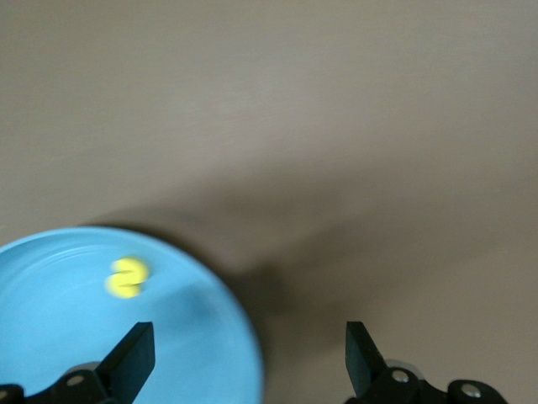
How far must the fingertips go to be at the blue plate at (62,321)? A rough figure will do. About 13 centimetres.
